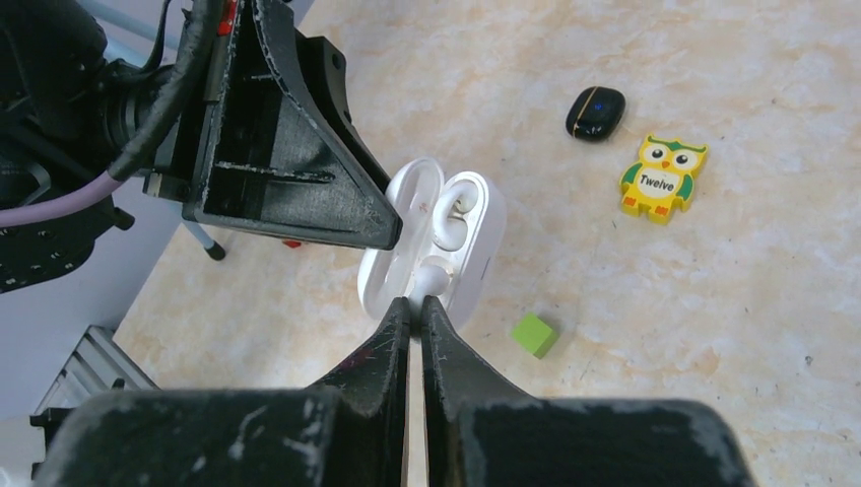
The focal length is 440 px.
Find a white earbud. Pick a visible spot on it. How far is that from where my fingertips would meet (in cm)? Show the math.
Where the fingertips would meet: pixel (418, 307), depth ~ 14.9 cm
White earbud: pixel (458, 198), depth ~ 16.7 cm
Forward = object depth - fingertip depth = 16.7 - 14.9 = 1.8 cm
Right of the fingertips ~ 1.4 cm
Down from the fingertips ~ -3.9 cm
Straight-line distance = sqrt(forward**2 + right**2 + down**2) = sqrt(1.8**2 + 1.4**2 + (-3.9)**2) = 4.5 cm
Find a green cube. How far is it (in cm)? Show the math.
Pixel: (533, 334)
Opposite edges: (520, 323), (549, 348)
Size in the image = sqrt((549 - 520)**2 + (348 - 323)**2) = 38 px
Real size ~ 2.9 cm
Distance = focal length * real size / size in the image = 440 * 2.9 / 38 = 33.6 cm
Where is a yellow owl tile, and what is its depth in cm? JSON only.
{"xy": [656, 183], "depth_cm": 35.2}
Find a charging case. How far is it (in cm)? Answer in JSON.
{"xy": [419, 188], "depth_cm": 16.8}
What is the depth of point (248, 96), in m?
0.18
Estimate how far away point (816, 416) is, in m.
0.27
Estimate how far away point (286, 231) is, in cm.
16.7
